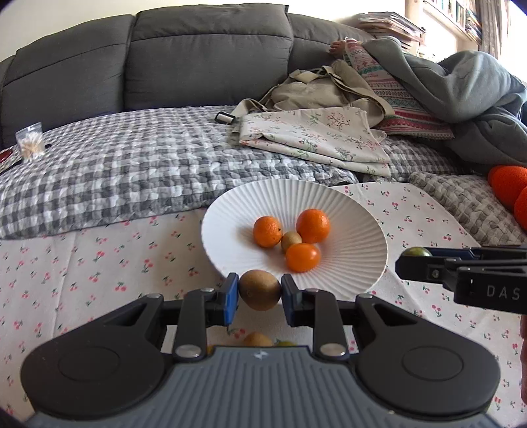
[request] What does the yellow-orange tomato seen at <302, 257> measure across in centimeters? Leave out the unit.
[reply] 3.9
[request] Checking: how far is the grey checked quilt seen at <128, 165> from my camera right now in centimeters? Leave out the unit.
[reply] 33.8
[request] The yellow-orange tomato seen at <302, 257> is how far from the camera in centimeters? Leave out the unit.
[reply] 26.1
